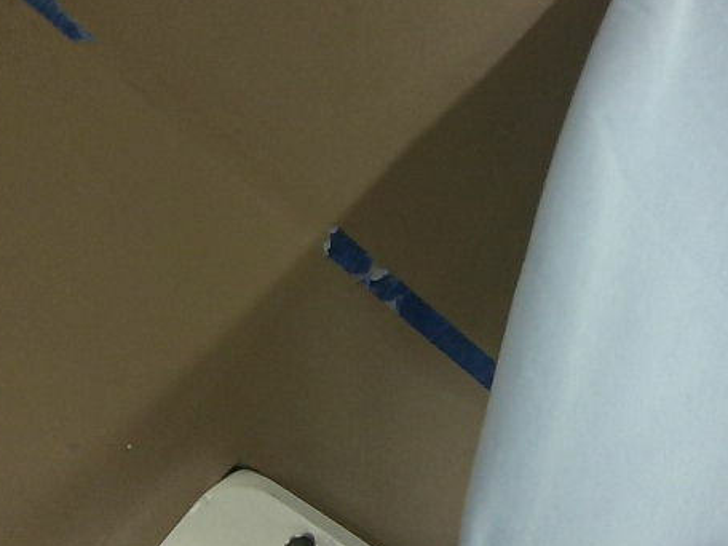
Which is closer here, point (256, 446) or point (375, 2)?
point (375, 2)

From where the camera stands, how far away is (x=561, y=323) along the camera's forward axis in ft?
0.797

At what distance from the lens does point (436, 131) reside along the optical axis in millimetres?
258

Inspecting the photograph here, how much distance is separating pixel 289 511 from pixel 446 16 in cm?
18.2

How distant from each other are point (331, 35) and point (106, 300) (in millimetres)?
115

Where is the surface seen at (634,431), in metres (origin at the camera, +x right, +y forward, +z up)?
(0.094, 0.253, -0.055)

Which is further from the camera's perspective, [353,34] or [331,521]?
[331,521]

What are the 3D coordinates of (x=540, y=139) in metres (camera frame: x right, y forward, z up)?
(0.063, 0.263, 0.048)

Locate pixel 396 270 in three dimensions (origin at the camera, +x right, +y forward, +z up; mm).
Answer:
(12, 264, 1)

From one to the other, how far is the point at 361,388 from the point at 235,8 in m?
0.137

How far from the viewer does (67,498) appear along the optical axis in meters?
0.264

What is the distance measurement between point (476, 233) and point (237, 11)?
0.362 ft

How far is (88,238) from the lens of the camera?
249 mm

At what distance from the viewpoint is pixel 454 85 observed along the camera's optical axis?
0.256 meters

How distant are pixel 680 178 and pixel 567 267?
5.6 cm

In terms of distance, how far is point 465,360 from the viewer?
27.5 cm

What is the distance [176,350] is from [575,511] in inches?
5.77

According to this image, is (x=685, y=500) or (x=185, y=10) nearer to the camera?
(x=185, y=10)

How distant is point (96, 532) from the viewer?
26.8 centimetres

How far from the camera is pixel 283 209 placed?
0.256 meters

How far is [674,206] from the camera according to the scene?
0.256 meters
